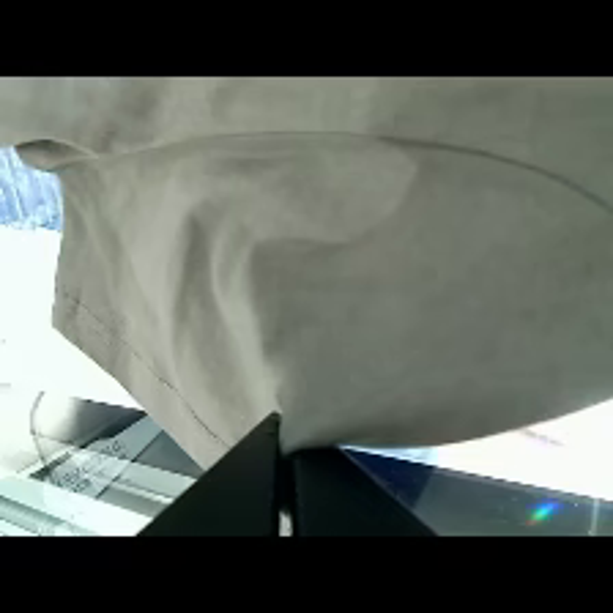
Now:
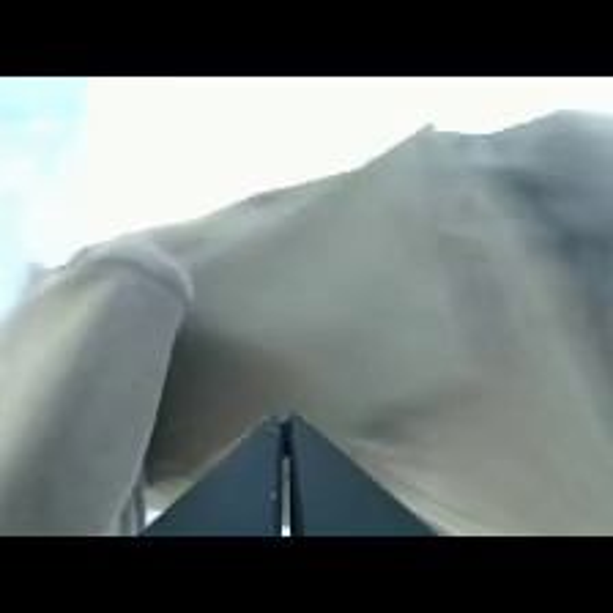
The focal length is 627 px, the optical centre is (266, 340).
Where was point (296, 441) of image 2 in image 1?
on the gripper
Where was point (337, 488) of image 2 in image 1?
on the gripper
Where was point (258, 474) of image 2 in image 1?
on the gripper
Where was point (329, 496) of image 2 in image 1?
on the gripper
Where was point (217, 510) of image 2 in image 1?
on the gripper
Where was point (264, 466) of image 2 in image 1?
on the gripper
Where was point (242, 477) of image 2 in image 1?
on the gripper
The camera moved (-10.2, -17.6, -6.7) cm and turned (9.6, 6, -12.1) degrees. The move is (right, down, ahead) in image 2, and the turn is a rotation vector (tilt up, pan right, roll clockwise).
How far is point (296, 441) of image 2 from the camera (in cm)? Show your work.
Match in image 1: it moves with the camera, so can't triangulate
Estimated depth ≈ 16.9 cm
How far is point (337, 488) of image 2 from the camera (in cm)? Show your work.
Match in image 1: it moves with the camera, so can't triangulate
Estimated depth ≈ 14.0 cm
